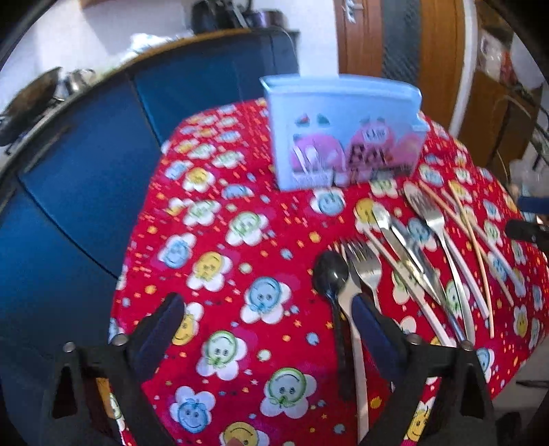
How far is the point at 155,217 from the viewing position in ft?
0.74

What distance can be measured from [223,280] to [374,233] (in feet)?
0.46

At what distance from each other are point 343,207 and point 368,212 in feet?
0.09

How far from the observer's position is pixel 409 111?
0.494 ft

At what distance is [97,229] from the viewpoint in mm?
435

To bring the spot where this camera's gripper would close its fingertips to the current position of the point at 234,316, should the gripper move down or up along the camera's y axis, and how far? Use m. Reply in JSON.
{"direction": "down", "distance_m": 0.028}

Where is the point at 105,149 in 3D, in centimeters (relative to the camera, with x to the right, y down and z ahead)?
(-41.8, -21.9, 38.5)

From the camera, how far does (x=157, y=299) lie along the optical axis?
165mm

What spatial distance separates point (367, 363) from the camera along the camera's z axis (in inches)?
4.62

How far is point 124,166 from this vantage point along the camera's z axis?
459 mm

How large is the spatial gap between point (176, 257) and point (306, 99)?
0.18 metres

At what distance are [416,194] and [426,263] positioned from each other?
0.09m

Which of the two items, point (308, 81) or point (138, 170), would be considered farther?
point (138, 170)

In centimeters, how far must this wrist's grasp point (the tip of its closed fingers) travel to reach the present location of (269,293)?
3.2

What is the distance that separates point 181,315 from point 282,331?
0.251ft

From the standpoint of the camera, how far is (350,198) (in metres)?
0.21

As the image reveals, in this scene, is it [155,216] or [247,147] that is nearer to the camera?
[155,216]

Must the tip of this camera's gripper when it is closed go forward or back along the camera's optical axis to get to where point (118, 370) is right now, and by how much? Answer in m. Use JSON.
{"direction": "back", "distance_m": 0.085}

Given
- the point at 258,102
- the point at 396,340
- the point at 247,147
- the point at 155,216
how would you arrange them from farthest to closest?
1. the point at 258,102
2. the point at 247,147
3. the point at 155,216
4. the point at 396,340

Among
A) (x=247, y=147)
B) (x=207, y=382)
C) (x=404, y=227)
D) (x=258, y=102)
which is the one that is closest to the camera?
(x=207, y=382)

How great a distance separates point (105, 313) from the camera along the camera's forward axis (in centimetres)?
49.7

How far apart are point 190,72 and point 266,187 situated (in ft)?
1.98

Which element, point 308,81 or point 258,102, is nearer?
point 308,81

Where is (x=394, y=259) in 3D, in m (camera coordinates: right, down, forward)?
(0.108, 0.021, 0.160)

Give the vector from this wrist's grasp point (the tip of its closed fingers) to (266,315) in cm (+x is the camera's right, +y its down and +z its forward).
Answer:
(-0.2, 2.5, 1.9)

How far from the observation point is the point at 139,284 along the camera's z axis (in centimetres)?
17.3

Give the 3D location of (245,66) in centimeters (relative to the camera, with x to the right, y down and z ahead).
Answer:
(-11.0, -76.1, 72.5)
